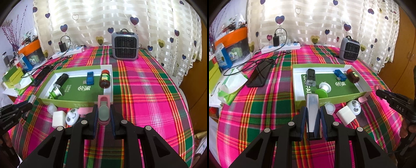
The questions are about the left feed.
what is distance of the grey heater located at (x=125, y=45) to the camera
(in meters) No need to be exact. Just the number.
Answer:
0.29
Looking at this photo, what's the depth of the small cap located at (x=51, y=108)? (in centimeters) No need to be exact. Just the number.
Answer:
17
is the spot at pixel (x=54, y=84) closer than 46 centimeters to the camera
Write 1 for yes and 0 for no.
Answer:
1
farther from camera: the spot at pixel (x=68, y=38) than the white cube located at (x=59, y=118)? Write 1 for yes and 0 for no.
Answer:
1
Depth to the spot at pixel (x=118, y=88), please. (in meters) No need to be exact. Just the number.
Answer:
0.22
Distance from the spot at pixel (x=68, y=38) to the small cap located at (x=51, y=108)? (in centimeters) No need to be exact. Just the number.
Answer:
56
